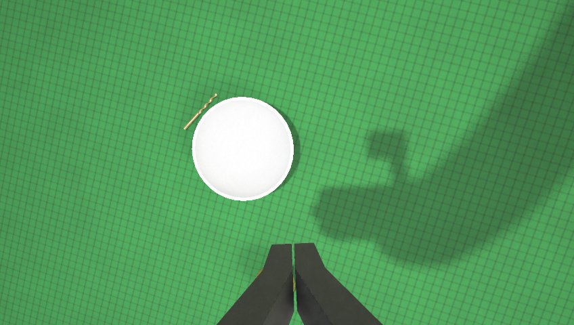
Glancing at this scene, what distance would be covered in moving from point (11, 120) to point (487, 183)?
53.2cm

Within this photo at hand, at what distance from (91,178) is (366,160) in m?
0.312

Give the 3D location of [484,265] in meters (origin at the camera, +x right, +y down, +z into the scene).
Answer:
(0.204, 0.106, 0.343)

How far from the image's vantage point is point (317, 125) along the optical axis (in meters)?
0.351

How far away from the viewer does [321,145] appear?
1.156 ft

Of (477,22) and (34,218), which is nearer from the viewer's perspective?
(477,22)

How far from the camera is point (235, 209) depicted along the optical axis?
36.8cm

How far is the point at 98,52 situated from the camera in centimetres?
37.2

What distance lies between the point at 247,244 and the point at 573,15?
0.396 meters

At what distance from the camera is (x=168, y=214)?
1.238 feet

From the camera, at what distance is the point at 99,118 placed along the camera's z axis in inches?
14.87

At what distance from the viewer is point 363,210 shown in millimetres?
353

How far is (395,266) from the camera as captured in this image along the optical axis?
35.3 cm

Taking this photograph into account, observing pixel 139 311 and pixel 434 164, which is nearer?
pixel 434 164

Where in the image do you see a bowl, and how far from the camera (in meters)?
(242, 148), 0.358 meters

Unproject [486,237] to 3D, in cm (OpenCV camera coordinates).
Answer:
(20.4, 7.7, 34.1)

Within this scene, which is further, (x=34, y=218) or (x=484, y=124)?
(x=34, y=218)

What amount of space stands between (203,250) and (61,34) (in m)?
0.291
